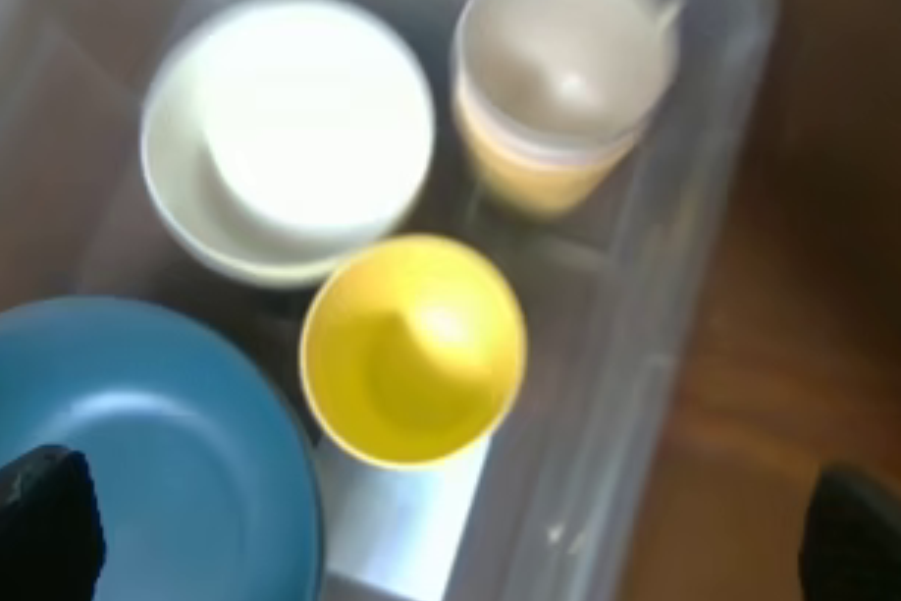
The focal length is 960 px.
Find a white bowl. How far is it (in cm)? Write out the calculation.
Pixel: (290, 131)
Opposite edges: (164, 218), (409, 50)
Span in pixels = sqrt((409 - 164)^2 + (218 - 50)^2) = 297 px
Real span ≈ 12.2 cm
Depth = focal length * real span / span in pixels = 960 * 12.2 / 297 = 39.4 cm
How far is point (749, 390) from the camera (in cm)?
42.8
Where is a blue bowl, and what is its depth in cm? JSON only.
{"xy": [107, 378], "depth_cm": 37.8}
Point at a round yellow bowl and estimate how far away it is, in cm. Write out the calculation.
Pixel: (416, 319)
Opposite edges: (309, 402), (514, 299)
Span in pixels = sqrt((514 - 309)^2 + (402 - 299)^2) = 229 px
Real span ≈ 7.8 cm
Depth = focal length * real span / span in pixels = 960 * 7.8 / 229 = 32.7 cm
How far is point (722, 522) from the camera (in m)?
0.41
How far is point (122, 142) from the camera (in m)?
0.47
